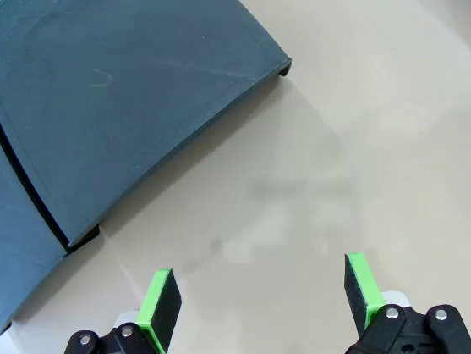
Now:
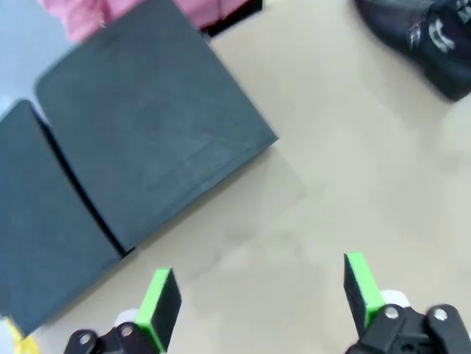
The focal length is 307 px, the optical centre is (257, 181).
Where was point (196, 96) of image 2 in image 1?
[161, 8]
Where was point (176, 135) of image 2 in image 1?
[132, 66]
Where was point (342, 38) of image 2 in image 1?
out of view
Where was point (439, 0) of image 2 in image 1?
out of view
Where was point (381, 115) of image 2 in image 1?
[441, 39]
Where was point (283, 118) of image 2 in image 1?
[302, 41]
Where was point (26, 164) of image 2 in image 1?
out of view
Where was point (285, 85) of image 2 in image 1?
out of view
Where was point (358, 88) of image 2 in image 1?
[406, 2]
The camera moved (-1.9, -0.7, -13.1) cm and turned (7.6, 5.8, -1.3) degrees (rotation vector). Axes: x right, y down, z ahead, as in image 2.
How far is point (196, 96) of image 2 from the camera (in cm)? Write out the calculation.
Match in image 1: (161, 8)
Lens distortion: too large to triangulate
Depth: about 33.1 cm
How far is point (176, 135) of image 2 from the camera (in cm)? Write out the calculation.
Match in image 1: (132, 66)
Lens distortion: too large to triangulate
Depth: about 32.9 cm
